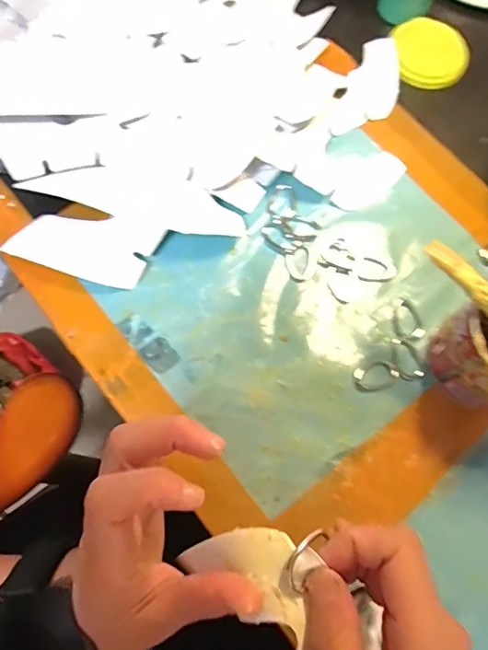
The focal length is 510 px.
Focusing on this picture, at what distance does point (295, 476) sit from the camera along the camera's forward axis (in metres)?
0.328

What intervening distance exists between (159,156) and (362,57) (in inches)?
7.33

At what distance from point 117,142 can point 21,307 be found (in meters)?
0.909

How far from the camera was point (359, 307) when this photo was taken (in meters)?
0.361

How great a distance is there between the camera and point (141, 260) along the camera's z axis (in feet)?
1.171

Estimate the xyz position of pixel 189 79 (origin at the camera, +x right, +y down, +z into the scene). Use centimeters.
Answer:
(-3.9, -17.5, 36.6)

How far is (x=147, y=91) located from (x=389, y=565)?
32.6cm

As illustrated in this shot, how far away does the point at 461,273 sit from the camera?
0.284 m

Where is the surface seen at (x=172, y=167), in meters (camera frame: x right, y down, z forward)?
(-0.049, -0.108, 0.349)

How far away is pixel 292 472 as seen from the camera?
0.329 m

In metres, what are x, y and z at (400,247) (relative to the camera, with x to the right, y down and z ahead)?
(0.114, -0.057, 0.373)

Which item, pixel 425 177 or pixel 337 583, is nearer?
pixel 337 583

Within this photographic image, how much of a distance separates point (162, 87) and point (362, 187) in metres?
0.161

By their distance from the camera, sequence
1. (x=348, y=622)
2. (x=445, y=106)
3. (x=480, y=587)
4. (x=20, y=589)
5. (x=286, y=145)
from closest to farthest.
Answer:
(x=348, y=622) < (x=20, y=589) < (x=480, y=587) < (x=286, y=145) < (x=445, y=106)

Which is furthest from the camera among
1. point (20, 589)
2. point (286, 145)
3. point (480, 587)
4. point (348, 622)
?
point (286, 145)

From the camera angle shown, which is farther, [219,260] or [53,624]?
[219,260]

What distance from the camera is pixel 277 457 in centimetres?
33.2

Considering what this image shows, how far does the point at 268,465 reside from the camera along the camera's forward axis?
330 millimetres

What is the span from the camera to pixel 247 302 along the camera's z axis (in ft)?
1.183

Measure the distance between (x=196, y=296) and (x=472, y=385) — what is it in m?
0.187

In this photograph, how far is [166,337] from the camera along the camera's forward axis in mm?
350

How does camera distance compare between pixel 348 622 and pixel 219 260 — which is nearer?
pixel 348 622
